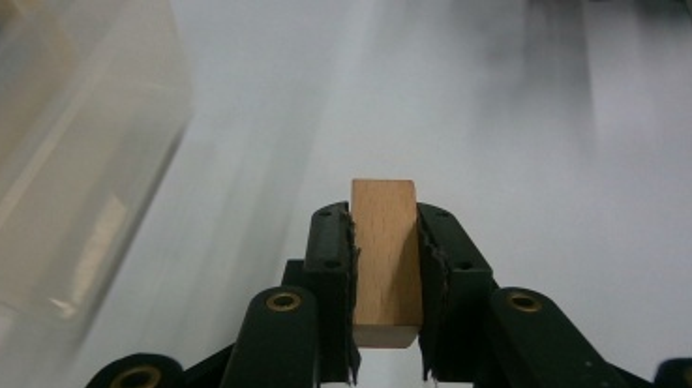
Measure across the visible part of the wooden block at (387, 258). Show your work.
Real size ~ 3.9 cm
Opposite edges: (387, 180), (387, 347)
Apparent size = 347 - 180 = 167 px
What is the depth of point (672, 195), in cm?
20.5
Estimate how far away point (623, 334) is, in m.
0.170
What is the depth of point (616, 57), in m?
0.252
